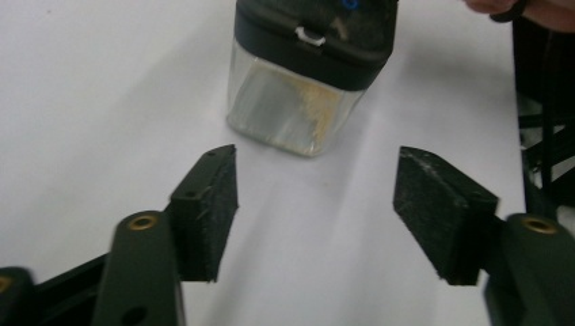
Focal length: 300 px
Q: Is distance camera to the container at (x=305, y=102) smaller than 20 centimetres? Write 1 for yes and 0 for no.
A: 1
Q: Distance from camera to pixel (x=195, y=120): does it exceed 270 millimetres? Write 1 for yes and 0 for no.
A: 0
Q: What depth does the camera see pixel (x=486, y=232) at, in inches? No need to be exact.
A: It's roughly 3 inches from the lens.
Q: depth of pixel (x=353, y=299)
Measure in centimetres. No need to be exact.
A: The camera is 16 centimetres from pixel (x=353, y=299).
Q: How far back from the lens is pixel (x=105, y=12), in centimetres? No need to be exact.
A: It's roughly 22 centimetres from the lens.
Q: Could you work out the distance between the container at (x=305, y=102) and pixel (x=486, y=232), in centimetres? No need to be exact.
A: Roughly 10 centimetres.
